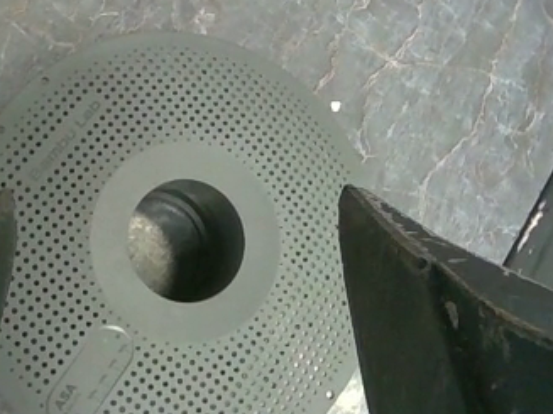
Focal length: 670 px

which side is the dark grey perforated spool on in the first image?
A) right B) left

B) left

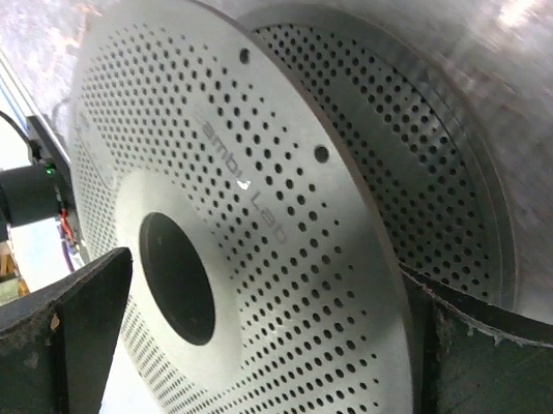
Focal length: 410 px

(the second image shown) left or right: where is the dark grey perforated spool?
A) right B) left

A) right

